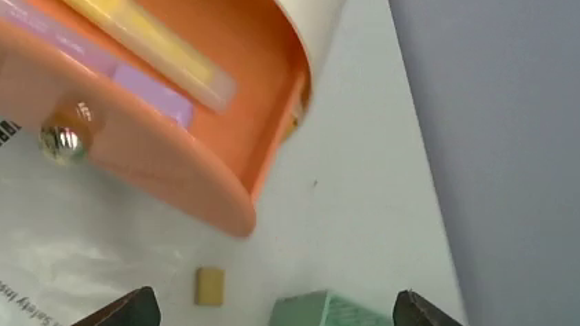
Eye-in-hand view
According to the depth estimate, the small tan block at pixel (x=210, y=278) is 46.9 cm from the camera.
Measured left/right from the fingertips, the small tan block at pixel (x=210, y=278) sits 7.1 cm to the left.
